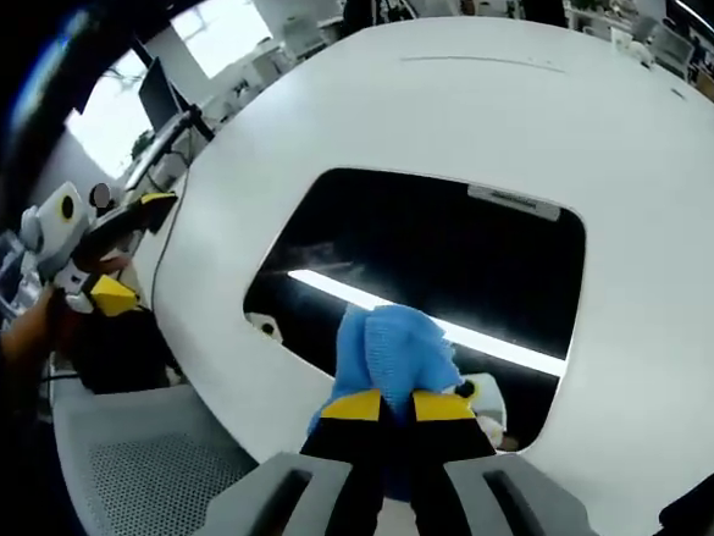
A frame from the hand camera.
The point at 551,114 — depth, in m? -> 0.18 meters
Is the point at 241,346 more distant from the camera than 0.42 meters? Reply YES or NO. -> NO
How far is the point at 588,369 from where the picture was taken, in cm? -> 9 centimeters
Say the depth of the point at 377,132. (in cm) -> 25 centimeters
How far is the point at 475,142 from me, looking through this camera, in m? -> 0.20 meters
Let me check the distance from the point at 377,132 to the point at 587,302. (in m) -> 0.25 meters
